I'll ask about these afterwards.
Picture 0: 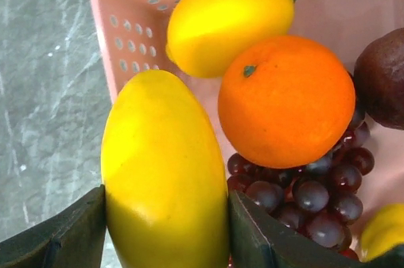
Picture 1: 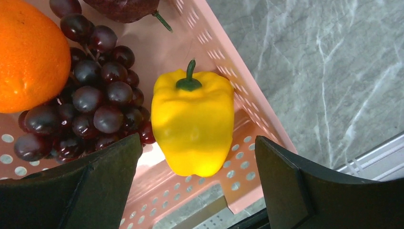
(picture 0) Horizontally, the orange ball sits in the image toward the right.
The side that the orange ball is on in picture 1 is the left.
